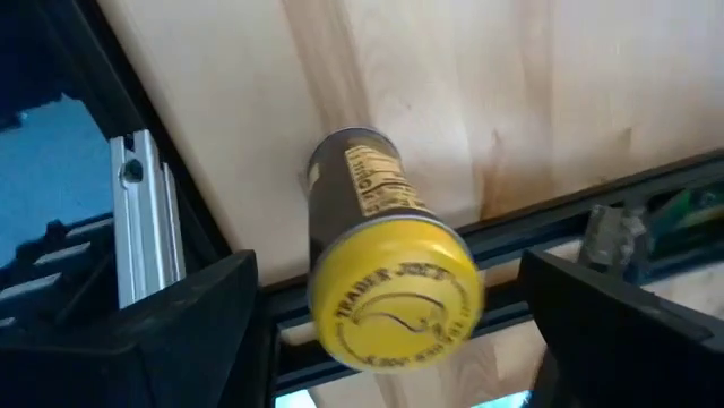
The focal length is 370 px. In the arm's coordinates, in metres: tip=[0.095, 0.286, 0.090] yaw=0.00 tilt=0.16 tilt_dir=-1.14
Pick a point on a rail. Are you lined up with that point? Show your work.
Rail: at (148, 215)
Going straight down, the gripper lands at: (393, 267)
Offset right in the picture ≈ -0.098 m
Offset up in the picture ≈ -0.012 m (measured parallel to the ground, though from here the point appears above the landing spot)
Picture right, in the arm's axes = (cos(yaw), sin(yaw)) = (cos(0.00), sin(0.00)) = (1.000, 0.000)
Picture up, in the arm's axes = (-sin(yaw), cos(yaw)) = (0.000, 1.000)
Move = offset right × picture right + offset up × picture up = -0.098 × (1.000, 0.000) + (-0.012) × (0.000, 1.000) = (-0.098, -0.012) m
Goal = tip + move = (0.095, 0.286) + (-0.098, -0.012) = (-0.003, 0.274) m
Length of the move = √((-0.098)² + (-0.012)²) = 0.099 m
Lined up (within 0.02 m)? 0.099 ≥ 0.02, so no
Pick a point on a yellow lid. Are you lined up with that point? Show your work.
Yellow lid: at (389, 288)
Going straight down, the gripper lands at: (393, 267)
Offset right in the picture ≈ -0.004 m
Offset up in the picture ≈ 0.005 m (measured parallel to the ground, though from here the point appears below the landing spot)
Picture right, in the arm's axes = (cos(yaw), sin(yaw)) = (cos(0.00), sin(0.00)) = (1.000, 0.000)
Picture up, in the arm's axes = (-sin(yaw), cos(yaw)) = (0.000, 1.000)
Move = offset right × picture right + offset up × picture up = -0.004 × (1.000, 0.000) + 0.005 × (0.000, 1.000) = (-0.004, 0.005) m
Goal = tip + move = (0.095, 0.286) + (-0.004, 0.005) = (0.091, 0.291) m
Length of the move = √((-0.004)² + 0.005²) = 0.006 m
Lined up (within 0.02 m)? 0.006 < 0.02, so yes
